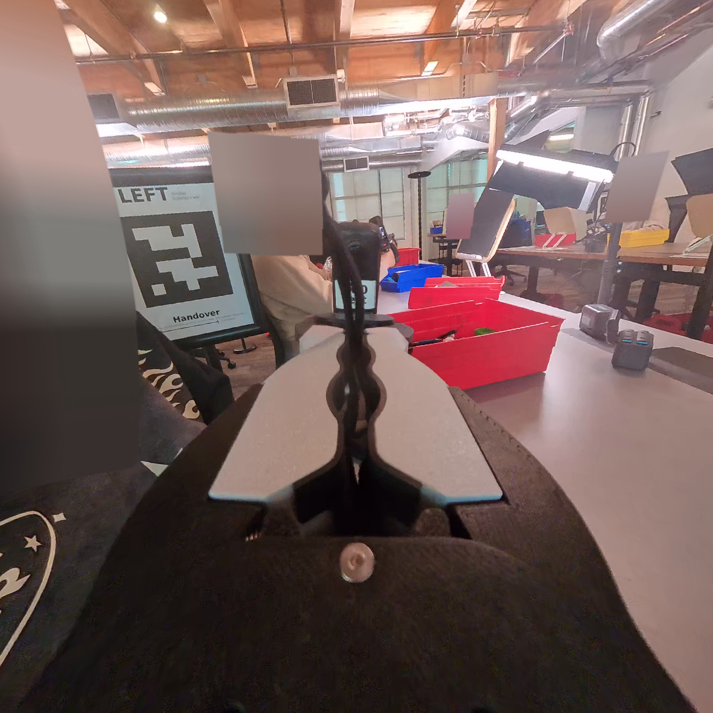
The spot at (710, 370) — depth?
Around 50.9 centimeters.

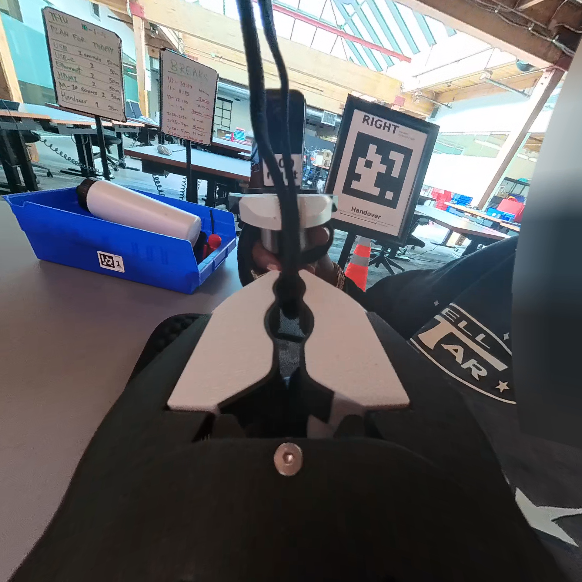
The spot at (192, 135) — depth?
Around 127.8 centimeters.

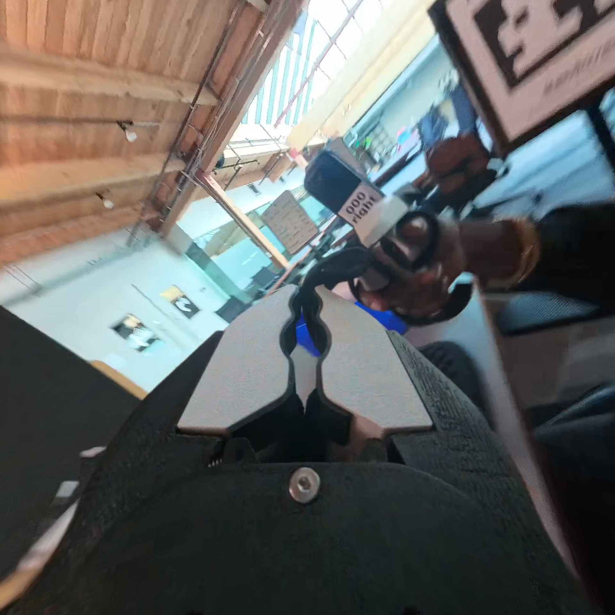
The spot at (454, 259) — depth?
Around 23.9 centimeters.

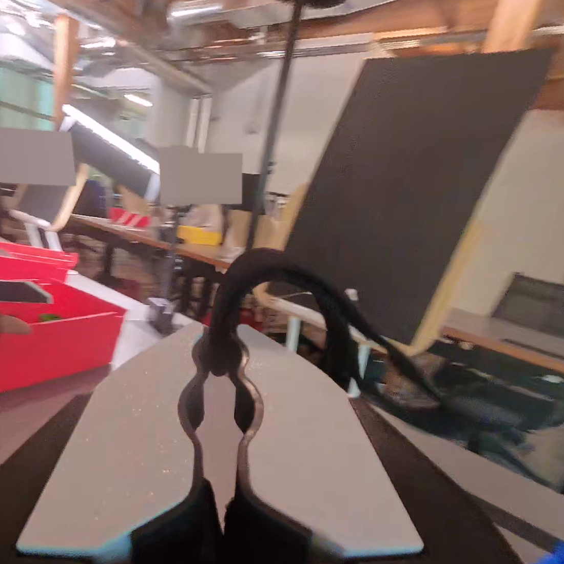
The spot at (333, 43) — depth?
Around 535.4 centimeters.

